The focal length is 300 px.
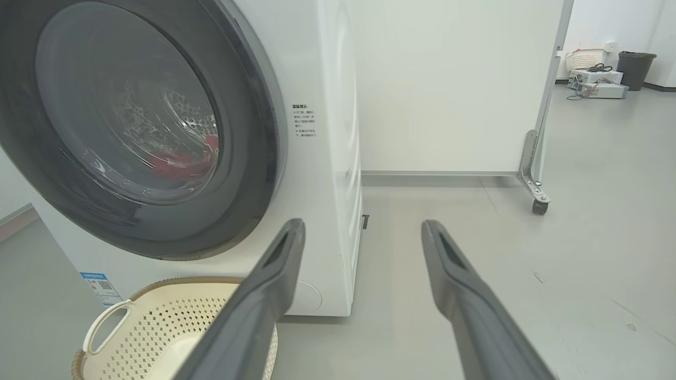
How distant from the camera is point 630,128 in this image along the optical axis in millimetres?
1585

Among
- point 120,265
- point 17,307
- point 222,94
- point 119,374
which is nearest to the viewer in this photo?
point 222,94

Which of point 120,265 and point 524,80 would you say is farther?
point 524,80

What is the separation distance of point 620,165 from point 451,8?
104.1 centimetres

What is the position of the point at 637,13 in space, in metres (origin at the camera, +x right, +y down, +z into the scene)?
(2.561, -1.518, 2.347)

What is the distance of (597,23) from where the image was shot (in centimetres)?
243.1

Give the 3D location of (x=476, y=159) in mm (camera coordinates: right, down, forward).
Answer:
(488, -108, 1037)

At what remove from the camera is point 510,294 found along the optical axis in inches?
26.06

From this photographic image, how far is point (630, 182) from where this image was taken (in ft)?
3.453

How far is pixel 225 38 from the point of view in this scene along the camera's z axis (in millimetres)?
335

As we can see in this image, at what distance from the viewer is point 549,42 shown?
2.754 feet

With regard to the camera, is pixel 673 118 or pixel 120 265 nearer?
pixel 120 265

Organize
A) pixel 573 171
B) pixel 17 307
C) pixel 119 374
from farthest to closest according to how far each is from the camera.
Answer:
pixel 573 171 > pixel 17 307 > pixel 119 374

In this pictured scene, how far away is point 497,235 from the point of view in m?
0.854

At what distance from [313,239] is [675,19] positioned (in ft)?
11.801

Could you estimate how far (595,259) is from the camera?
2.408 feet

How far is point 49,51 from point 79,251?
392 millimetres

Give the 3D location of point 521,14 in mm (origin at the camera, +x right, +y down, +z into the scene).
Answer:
(513, -494, 813)

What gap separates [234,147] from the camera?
0.395 meters

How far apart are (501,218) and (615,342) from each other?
1.475 ft

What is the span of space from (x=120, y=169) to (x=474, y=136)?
38.18 inches

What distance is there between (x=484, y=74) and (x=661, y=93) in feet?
8.747

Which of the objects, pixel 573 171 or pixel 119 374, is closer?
pixel 119 374
